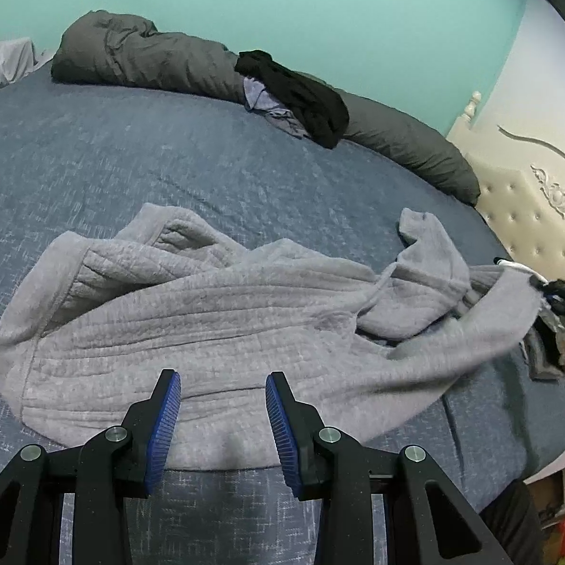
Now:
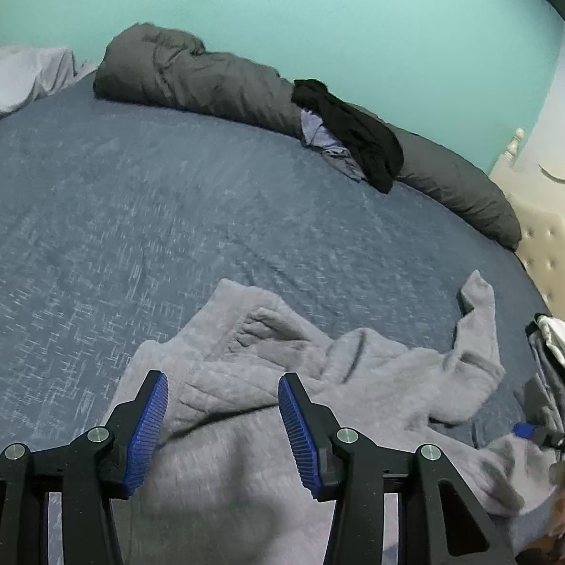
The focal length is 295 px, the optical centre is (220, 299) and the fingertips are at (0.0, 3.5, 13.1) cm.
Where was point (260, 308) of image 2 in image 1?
[175, 219]
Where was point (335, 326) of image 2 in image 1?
[257, 243]
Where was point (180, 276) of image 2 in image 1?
[113, 207]
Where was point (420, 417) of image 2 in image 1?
[344, 318]
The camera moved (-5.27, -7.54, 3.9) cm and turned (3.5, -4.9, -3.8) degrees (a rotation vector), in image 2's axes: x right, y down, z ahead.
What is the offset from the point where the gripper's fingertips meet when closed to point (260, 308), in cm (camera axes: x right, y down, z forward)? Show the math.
Match in image 1: (175, 219)
Lens distortion: small
With the camera's turn undone = (175, 219) rotated by (-3.5, 4.9, 3.8) degrees = (206, 237)
Disparity in y = 237 - 308 = -71 px
Pixels from centre = 237 - 299 = -62 px
Depth = (focal length * move down - pixels from centre * move ahead) / disparity = (295 * (-7.54) - (-62) * 3.9) / (-71) = (-2224.3 - (-241.8)) / (-71) = -1982.5 / (-71) = 27.9 cm
Right of the camera = (x - centre x) * depth / focal length = (260 - 220) * 27.9 / 295 = 3.8 cm
Down from the camera = (y - centre y) * depth / focal length = (308 - 299) * 27.9 / 295 = 0.9 cm
Offset = (right, down, depth) - fingertips = (3.8, 0.9, 27.9) - (0.0, 3.5, 13.1) = (3.8, -2.6, 14.8) cm
Would the fingertips close on that exact spot? no
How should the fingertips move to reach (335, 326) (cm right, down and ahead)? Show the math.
Match in image 1: (257, 243)
Lens distortion: small
With the camera's turn undone = (257, 243) rotated by (-3.5, 4.9, 3.8) degrees = (286, 264)
Disparity in y = 264 - 326 = -62 px
Pixels from centre = 264 - 299 = -35 px
Depth = (focal length * move down - pixels from centre * move ahead) / disparity = (295 * (-7.54) - (-35) * 3.9) / (-62) = (-2224.3 - (-136.5)) / (-62) = -2087.8 / (-62) = 33.7 cm
Right of the camera ≈ 13.9 cm
Down from the camera ≈ 3.3 cm
Offset = (right, down, depth) - fingertips = (13.9, 3.3, 33.7) - (0.0, 3.5, 13.1) = (13.9, -0.2, 20.6) cm
Would the fingertips close on that exact spot? no
